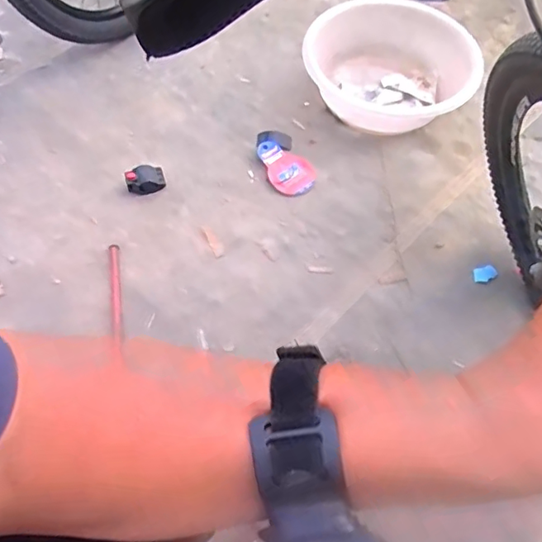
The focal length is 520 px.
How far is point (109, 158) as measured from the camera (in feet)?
3.210

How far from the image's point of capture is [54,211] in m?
0.939

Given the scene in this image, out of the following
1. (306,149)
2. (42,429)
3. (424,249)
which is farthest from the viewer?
(306,149)

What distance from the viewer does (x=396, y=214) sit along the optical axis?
3.245ft

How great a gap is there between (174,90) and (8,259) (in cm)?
47.1

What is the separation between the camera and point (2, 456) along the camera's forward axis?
20.7 centimetres

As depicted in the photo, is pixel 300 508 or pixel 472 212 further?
pixel 472 212

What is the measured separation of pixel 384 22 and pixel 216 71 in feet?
1.201

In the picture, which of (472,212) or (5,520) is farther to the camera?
(472,212)

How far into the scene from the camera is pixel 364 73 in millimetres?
1141

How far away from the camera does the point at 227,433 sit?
0.218 meters

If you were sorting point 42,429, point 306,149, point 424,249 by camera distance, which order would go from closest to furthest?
point 42,429, point 424,249, point 306,149

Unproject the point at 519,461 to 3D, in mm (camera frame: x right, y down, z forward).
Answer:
(93, 72, 203)

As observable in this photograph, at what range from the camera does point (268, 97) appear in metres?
1.117

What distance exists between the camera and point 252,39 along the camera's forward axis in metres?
1.138

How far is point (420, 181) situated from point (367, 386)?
2.851 ft

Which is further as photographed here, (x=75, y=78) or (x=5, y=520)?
(x=75, y=78)

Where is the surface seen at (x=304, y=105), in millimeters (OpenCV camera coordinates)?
(66, -340, 1106)

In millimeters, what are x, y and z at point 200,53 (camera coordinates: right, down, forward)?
(-147, -445, 1088)

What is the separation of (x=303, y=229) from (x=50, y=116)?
550 mm

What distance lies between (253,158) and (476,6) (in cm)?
72.1

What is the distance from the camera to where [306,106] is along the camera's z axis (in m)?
1.108

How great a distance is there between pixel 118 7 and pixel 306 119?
46.4 cm
